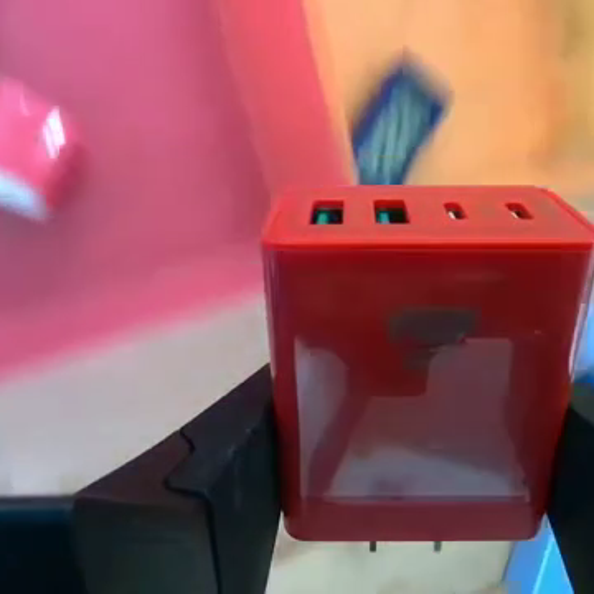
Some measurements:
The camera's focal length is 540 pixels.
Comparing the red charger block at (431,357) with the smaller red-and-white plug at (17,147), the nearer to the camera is the red charger block.
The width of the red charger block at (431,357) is 4.4 centimeters.
